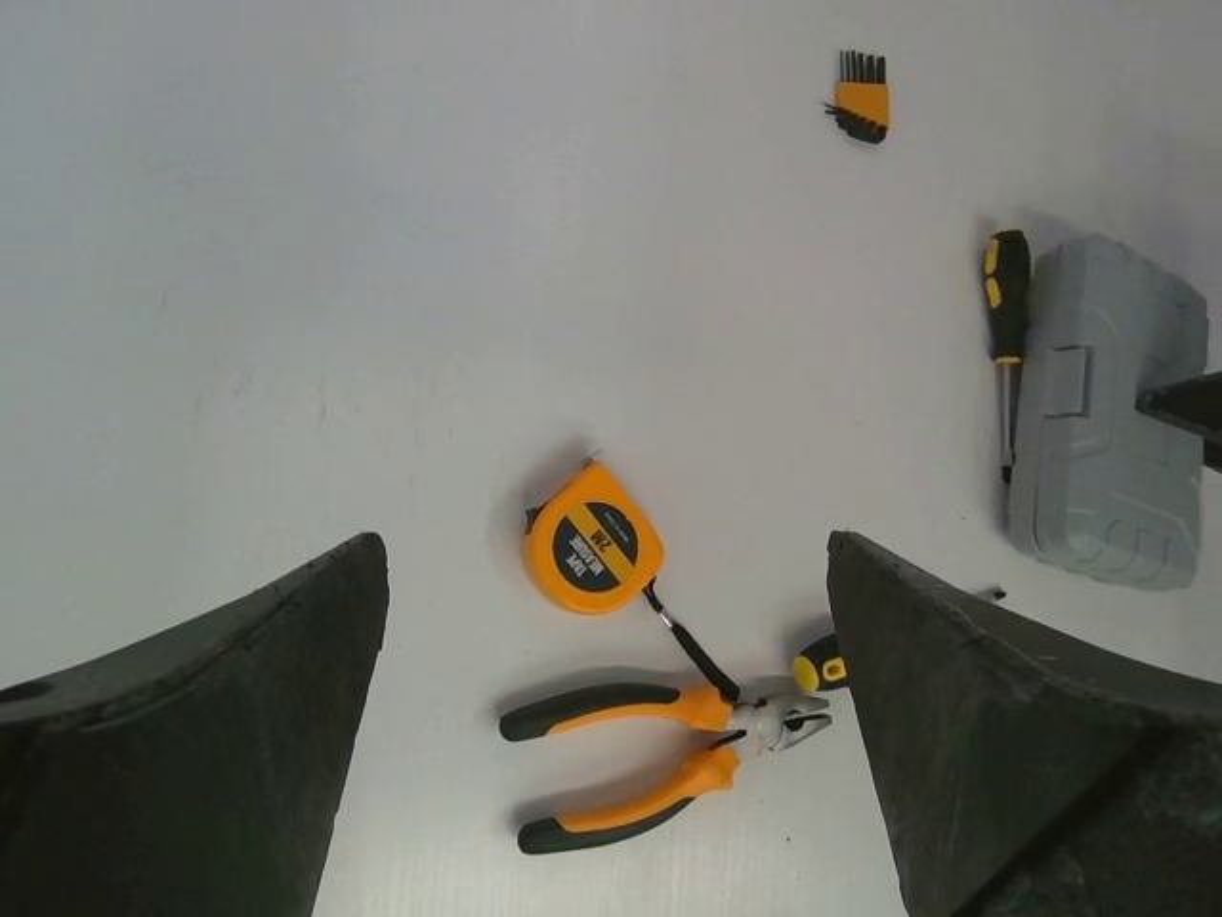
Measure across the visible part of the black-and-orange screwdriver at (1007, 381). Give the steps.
Real size ~ 15.9 cm
Edges: (1007, 230), (1007, 482)
Size in the image = 482 - 230 = 252 px
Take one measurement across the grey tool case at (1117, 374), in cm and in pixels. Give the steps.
Real size ~ 20.1 cm
Edges: (1097, 580), (1130, 251)
Size in the image = sqrt((1130 - 1097)**2 + (580 - 251)**2) = 331 px
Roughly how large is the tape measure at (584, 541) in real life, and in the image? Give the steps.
Real size ~ 5.8 cm
Edges: (550, 499), (630, 598)
Size in the image = sqrt((630 - 550)**2 + (598 - 499)**2) = 127 px
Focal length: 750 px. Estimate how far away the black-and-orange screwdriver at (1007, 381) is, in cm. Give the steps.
Depth = focal length * real size / size in the image = 750 * 15.9 / 252 = 47.3 cm
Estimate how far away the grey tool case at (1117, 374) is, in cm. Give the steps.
Depth = focal length * real size / size in the image = 750 * 20.1 / 331 = 45.5 cm
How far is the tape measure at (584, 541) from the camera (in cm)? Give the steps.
Depth = focal length * real size / size in the image = 750 * 5.8 / 127 = 34.3 cm
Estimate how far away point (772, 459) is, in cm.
39.8
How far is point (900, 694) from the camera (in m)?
0.112
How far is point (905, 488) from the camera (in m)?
0.427
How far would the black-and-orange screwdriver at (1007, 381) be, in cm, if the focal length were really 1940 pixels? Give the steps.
Depth = focal length * real size / size in the image = 1940 * 15.9 / 252 = 122.4 cm
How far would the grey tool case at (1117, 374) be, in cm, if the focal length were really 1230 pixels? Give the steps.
Depth = focal length * real size / size in the image = 1230 * 20.1 / 331 = 74.7 cm
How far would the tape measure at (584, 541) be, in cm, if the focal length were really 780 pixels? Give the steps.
Depth = focal length * real size / size in the image = 780 * 5.8 / 127 = 35.6 cm
